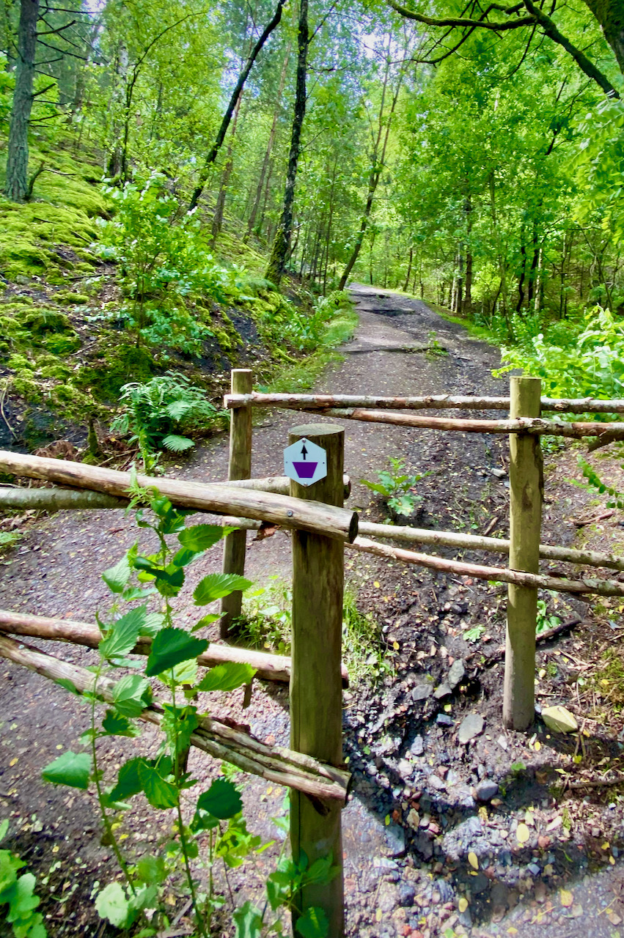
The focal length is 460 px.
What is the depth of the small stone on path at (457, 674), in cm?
289.6
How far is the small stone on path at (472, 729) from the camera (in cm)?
266.6
